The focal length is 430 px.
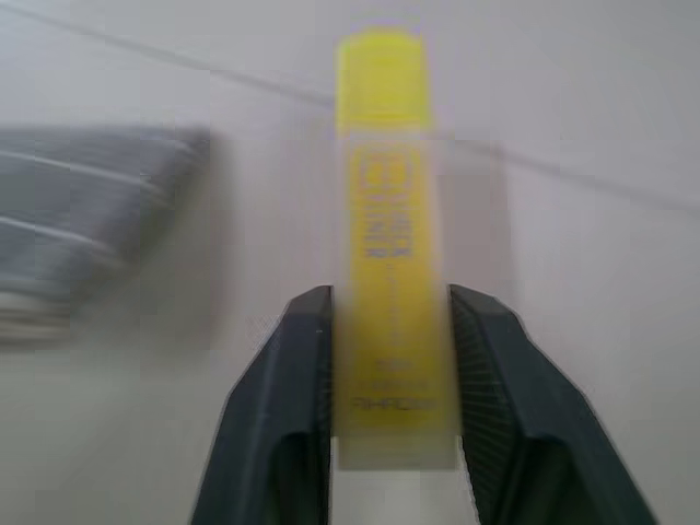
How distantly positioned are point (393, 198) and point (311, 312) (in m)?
0.033

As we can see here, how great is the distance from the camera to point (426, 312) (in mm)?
83

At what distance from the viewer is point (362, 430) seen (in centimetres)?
7.8

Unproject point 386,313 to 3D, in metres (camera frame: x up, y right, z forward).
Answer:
(-0.010, 0.008, 0.083)

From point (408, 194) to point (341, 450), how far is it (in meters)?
0.053

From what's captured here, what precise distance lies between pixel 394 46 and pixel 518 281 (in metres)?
0.085

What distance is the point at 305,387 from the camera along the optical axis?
0.203ft

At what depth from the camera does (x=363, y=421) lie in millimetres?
78

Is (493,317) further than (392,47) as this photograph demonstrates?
No

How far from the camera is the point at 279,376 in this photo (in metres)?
0.063

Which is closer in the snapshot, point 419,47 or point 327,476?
point 327,476

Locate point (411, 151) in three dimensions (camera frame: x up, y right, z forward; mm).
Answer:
(25, 15, 98)

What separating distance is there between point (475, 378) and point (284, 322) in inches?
1.31

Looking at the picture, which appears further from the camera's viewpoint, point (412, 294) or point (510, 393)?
point (412, 294)

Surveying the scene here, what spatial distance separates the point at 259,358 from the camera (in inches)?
2.64

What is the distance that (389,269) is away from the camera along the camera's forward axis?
0.087m

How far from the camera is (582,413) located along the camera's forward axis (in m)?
0.060

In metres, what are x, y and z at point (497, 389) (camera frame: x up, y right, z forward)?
(-0.018, 0.022, 0.062)

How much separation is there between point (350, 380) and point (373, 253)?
26 millimetres

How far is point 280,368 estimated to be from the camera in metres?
0.064
